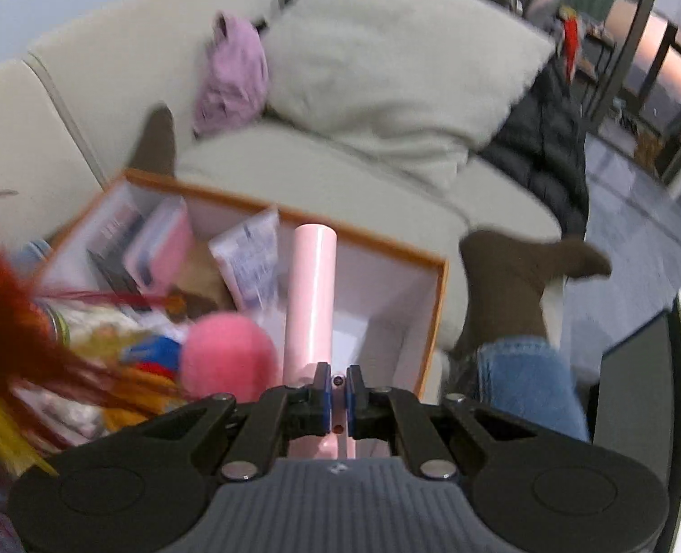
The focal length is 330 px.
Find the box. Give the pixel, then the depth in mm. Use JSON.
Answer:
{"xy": [436, 304], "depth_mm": 222}

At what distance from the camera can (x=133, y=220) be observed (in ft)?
0.865

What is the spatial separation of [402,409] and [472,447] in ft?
0.076

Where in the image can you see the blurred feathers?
(16, 349)

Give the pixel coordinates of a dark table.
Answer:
(631,385)

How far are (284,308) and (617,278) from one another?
135.0 centimetres

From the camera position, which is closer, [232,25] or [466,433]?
[466,433]

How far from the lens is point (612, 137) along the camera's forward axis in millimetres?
1922

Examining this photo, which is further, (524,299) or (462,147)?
(462,147)

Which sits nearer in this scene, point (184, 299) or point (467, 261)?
point (184, 299)

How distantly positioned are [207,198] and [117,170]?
0.954ft

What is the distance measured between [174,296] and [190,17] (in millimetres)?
532

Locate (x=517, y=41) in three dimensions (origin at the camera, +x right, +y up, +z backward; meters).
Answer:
(0.298, 0.402, -0.413)

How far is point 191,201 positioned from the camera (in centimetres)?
25.7

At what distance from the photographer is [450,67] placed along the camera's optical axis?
415 millimetres

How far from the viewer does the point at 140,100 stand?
0.403 meters

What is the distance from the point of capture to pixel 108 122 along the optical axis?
0.370 meters

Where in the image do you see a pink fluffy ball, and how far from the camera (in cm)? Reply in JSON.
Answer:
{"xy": [228, 356], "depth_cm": 22.9}

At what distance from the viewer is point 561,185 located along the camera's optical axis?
488 mm

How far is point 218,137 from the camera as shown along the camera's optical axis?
0.497 metres

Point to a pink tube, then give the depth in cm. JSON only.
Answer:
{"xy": [312, 295], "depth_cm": 14.6}

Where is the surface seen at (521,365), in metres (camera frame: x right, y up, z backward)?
(0.151, -0.073, -0.248)
